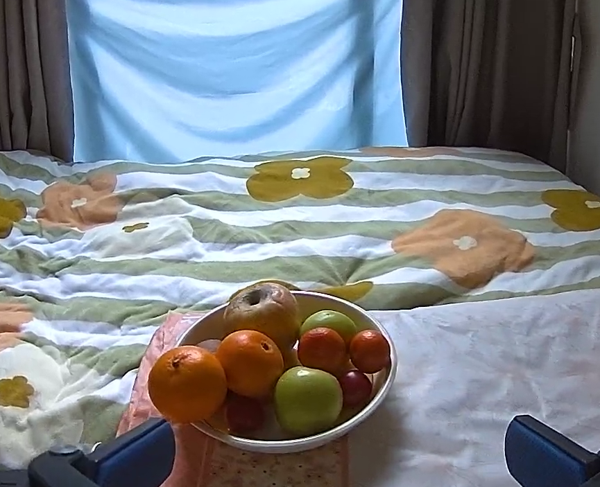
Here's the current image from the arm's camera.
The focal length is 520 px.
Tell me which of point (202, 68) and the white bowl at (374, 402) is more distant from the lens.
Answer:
Point (202, 68).
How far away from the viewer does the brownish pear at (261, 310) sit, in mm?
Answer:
Around 444 millimeters.
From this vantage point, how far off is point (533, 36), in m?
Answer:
Around 1.445 meters.
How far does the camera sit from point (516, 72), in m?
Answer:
Around 1.507 meters.
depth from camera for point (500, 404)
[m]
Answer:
Around 0.410 meters.
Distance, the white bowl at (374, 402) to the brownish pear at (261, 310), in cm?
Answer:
Around 12.7 centimeters.
